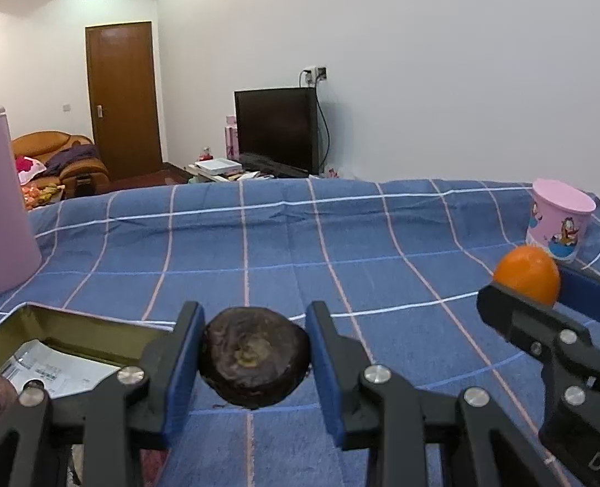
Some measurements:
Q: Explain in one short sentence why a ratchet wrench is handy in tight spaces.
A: It can turn a fastener with short back-and-forth swings without being lifted off and repositioned.
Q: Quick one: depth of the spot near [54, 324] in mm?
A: ~203 mm
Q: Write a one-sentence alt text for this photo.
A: A dark, round item sits between two gripper fingers above a blue checked cloth, with a television and a wooden door in the background.
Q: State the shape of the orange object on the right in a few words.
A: Round, like a ball
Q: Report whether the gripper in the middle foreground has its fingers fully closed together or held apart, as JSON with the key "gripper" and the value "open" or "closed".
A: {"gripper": "open"}
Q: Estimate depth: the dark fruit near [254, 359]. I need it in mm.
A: ~99 mm
